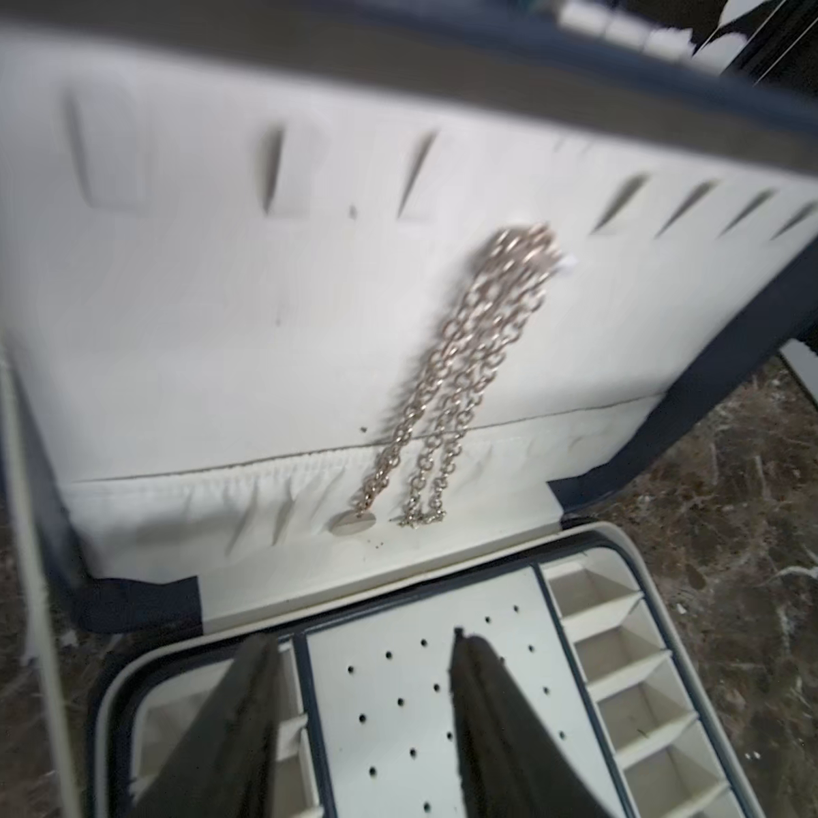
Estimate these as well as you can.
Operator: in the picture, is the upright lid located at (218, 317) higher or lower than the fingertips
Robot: Higher.
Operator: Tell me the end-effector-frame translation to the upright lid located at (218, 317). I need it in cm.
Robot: Left by 3.1 cm; up by 5.8 cm; forward by 3.1 cm.
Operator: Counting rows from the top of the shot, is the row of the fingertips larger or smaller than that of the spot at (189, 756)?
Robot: Smaller.
